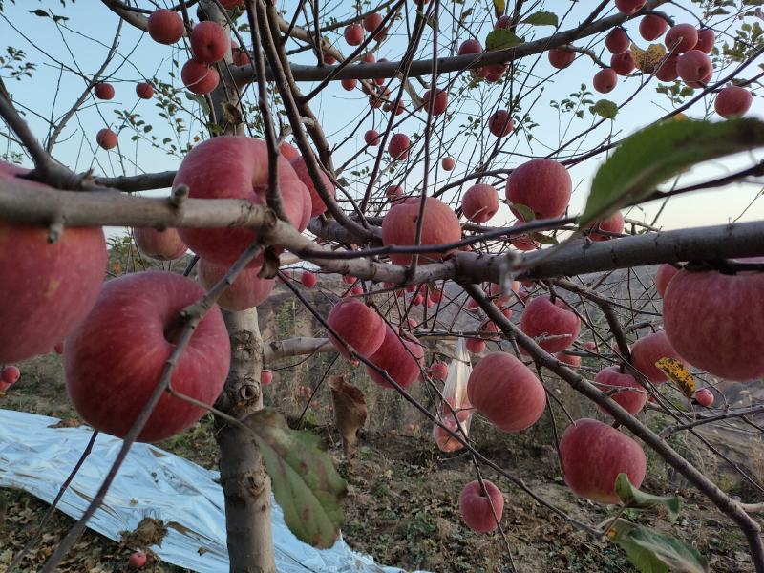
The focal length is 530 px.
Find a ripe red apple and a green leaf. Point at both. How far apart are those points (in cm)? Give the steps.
Ripe red apple: pixel (142, 355), depth ≈ 26.0 cm
Green leaf: pixel (300, 478), depth ≈ 24.5 cm
Gap across the image ≈ 9.6 cm
Depth gap = 26.0 − 24.5 = 1.5 cm
Straight-line distance = √(gap across the image² + depth gap²) = √(9.6² + 1.5²) = 9.7 cm
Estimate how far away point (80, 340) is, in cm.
26.1
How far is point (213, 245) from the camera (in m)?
0.294
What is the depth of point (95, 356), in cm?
25.7
